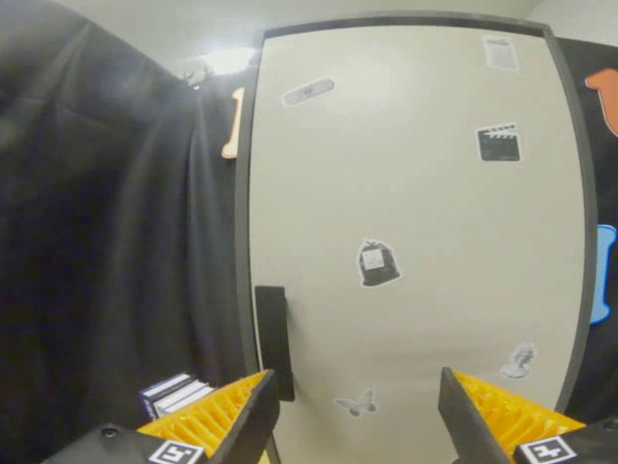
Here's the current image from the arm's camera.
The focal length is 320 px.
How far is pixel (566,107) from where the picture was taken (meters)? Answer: 0.234
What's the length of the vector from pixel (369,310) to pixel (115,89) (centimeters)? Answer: 96.9
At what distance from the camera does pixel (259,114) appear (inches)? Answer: 13.4
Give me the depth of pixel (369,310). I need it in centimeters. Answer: 29.9
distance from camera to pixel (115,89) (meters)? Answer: 0.742
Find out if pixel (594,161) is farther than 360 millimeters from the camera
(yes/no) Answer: yes
